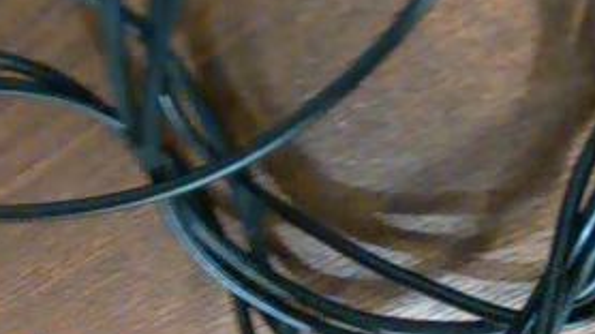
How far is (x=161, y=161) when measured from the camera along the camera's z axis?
139 mm

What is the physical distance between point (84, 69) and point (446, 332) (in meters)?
0.097

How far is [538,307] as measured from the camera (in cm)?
12.2

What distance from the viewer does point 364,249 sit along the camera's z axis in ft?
0.509

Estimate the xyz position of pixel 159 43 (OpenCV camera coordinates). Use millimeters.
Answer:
(-25, -23, 136)

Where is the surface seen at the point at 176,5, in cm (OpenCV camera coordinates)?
(-2.2, -3.1, 13.8)

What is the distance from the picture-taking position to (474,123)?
0.134 metres

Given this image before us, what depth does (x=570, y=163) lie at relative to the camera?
13.0cm

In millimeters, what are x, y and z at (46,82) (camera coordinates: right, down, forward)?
(-53, -18, 161)

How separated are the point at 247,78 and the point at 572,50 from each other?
0.218 ft

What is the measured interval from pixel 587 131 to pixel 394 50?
0.041 meters

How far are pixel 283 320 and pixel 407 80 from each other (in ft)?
0.186

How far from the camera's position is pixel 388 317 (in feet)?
0.475

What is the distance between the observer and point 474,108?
0.437 ft

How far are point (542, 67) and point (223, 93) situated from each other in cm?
6.7

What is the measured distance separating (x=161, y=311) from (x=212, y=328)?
14mm

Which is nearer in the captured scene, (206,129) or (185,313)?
(206,129)

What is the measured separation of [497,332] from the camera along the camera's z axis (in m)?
0.137

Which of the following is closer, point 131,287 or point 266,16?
point 266,16

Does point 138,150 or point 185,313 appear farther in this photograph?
point 185,313

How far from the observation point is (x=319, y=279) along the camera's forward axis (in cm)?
16.3
